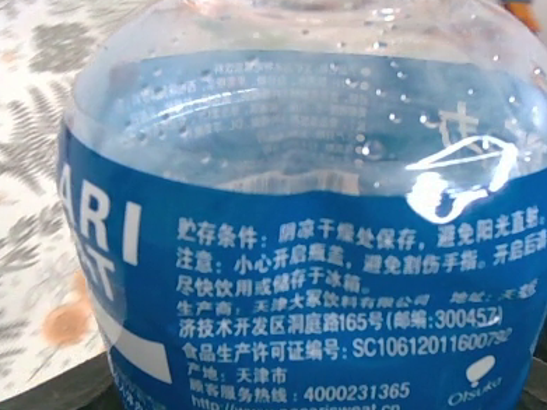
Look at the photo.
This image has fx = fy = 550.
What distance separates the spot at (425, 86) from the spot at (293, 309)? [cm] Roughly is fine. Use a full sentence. The distance separating the spot at (425, 86) and the spot at (293, 309) is roughly 3 cm.
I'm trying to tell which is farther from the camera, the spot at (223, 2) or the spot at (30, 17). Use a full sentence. In this photo, of the spot at (223, 2) and the spot at (30, 17), the more distant one is the spot at (30, 17).
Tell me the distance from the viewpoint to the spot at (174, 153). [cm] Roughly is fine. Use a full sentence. The depth of the spot at (174, 153) is 6 cm.
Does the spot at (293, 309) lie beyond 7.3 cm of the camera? Nope.
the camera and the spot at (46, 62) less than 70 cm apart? Yep.
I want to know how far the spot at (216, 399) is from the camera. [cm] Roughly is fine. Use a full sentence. The z-distance from the camera to the spot at (216, 399) is 6 cm.
